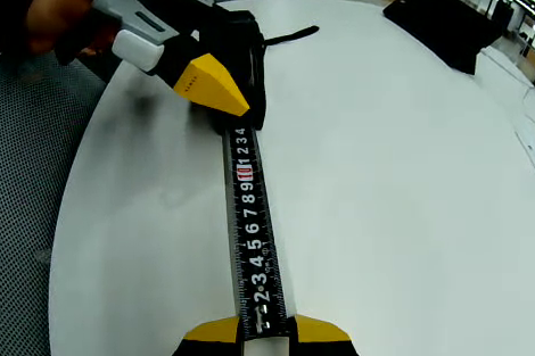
Query: Let's figure out how wide the black white-numbered blade at (256, 270) is. Tell me briefly.
Result: roughly 22 mm
Query: Could you estimate how far the black white-numbered blade at (256, 270) is from the camera? Answer in a sentence.
Result: The camera is 118 mm from the black white-numbered blade at (256, 270).
